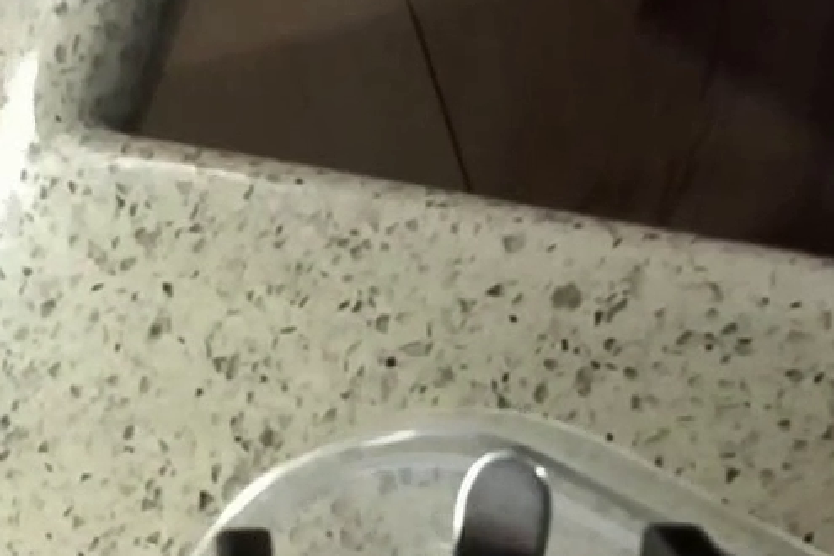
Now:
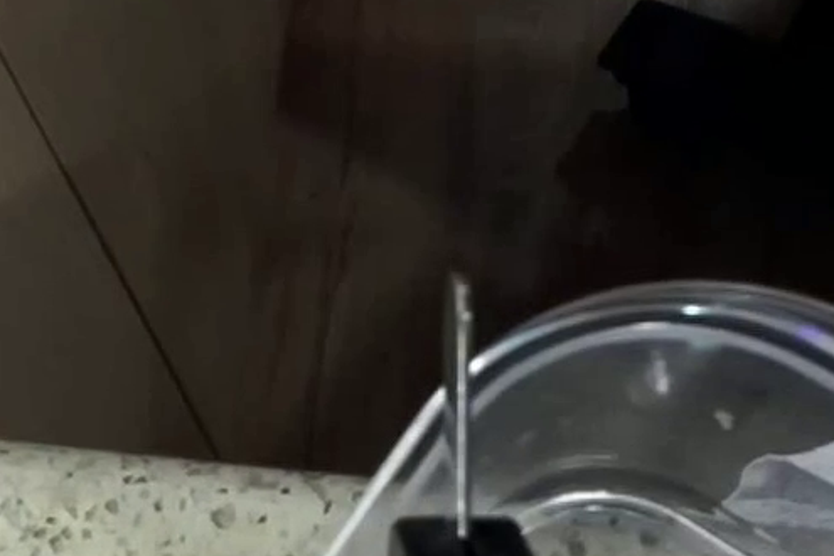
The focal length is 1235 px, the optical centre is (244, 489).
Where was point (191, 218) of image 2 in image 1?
[532, 100]
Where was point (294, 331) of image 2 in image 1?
hidden
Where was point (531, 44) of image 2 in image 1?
out of view
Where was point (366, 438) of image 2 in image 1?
hidden
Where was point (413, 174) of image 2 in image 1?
[781, 92]
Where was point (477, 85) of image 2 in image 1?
out of view
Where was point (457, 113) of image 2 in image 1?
out of view
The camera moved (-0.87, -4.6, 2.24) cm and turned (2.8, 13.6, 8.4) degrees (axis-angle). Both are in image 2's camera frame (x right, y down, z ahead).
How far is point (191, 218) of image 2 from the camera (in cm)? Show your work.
Match in image 1: (532, 100)
Lens distortion: small
With the camera's turn undone = (532, 100) rotated by (-2.8, -13.6, -8.4) degrees = (180, 157)
Parallax in y = 157 − 218 = -61 px
Pixels from centre = 157 − 489 = -332 px
Depth = (focal length × move down − pixels from centre × move ahead) ÷ parallax = (1235 × (-4.6) − (-332) × 2.24) ÷ (-61) = (-5681 − (-743.68)) ÷ (-61) = -4937.32 ÷ (-61) = 80.9 cm
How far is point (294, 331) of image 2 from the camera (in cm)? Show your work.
Match in image 1: hidden, so can't triangulate
Estimated depth ≈ 116.2 cm
